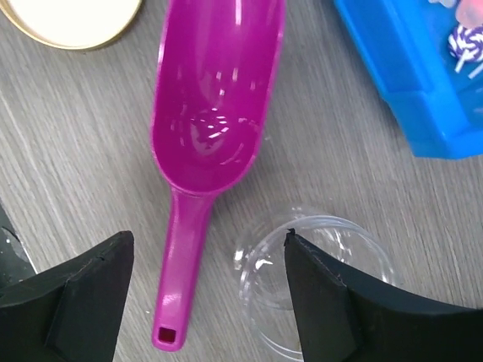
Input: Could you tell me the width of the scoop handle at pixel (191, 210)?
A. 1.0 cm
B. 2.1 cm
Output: B
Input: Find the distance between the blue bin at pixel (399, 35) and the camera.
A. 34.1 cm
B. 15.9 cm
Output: B
